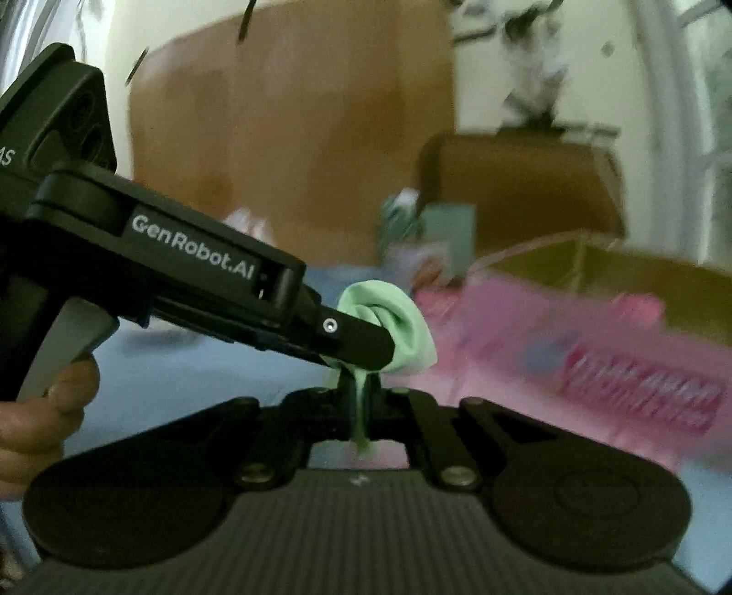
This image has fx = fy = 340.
What's the distance to point 424,418 from the camera position?
Answer:
76 millimeters.
How far from the camera would you say point 511,307 is?
Answer:
215 millimeters.
From this vantage point, how far off is point 158,337?
Answer:
302 millimeters.
Is the camera more than 100 millimeters away from point 518,328? (Y/N)
Answer:
Y.
What is the depth value of point 207,94?
Answer:
583 millimeters.
